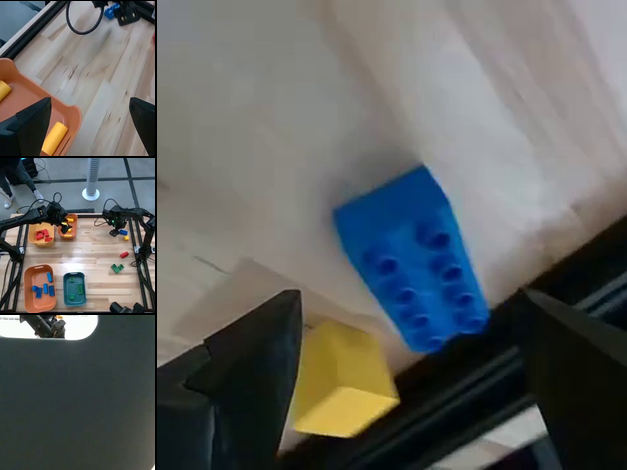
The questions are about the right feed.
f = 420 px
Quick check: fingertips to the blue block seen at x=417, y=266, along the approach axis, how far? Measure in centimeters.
1.8 centimeters
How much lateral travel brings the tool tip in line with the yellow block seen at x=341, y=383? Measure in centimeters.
Left 1.8 centimeters
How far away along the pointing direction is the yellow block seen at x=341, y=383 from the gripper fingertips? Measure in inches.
0.9 inches
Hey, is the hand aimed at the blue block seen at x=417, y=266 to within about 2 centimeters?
Yes
